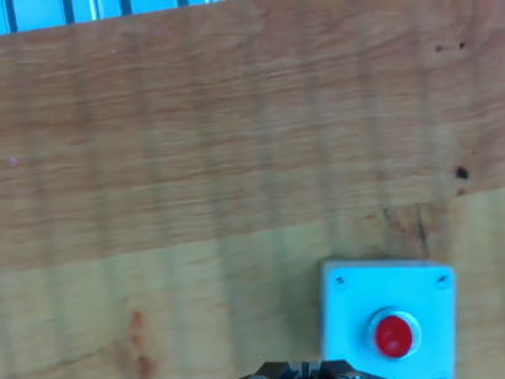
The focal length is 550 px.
Tell me if the red button would slide into a 0.045 m opening without touching the sides.
=> Yes
How far off is the red button from whoever took this picture?
=> Approx. 0.311 m
